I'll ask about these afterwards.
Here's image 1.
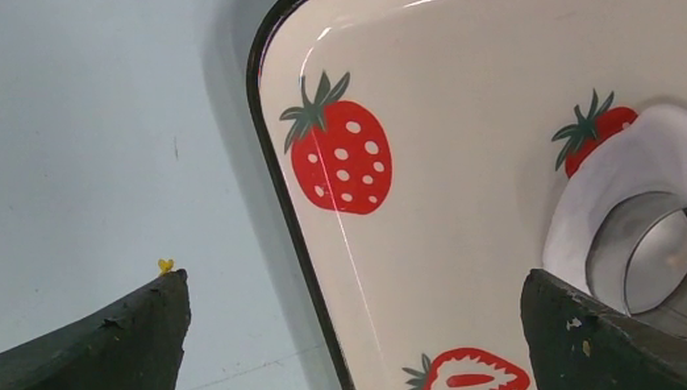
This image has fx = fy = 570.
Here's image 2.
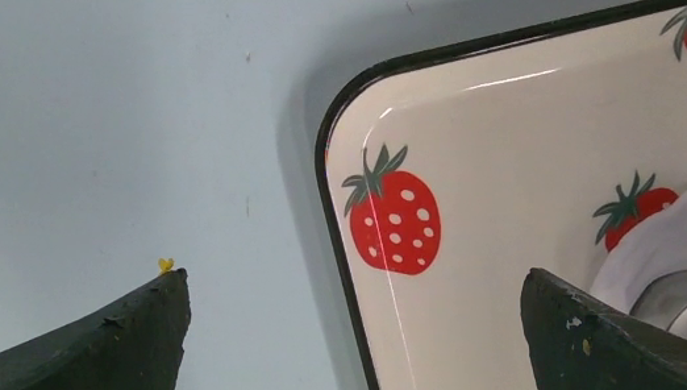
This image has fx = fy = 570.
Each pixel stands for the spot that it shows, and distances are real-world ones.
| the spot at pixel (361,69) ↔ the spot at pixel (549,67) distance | 9 cm |
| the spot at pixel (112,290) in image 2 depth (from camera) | 27 cm |
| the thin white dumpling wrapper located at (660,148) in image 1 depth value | 28 cm |
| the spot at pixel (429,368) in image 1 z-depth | 28 cm |
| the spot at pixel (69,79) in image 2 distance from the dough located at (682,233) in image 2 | 30 cm |
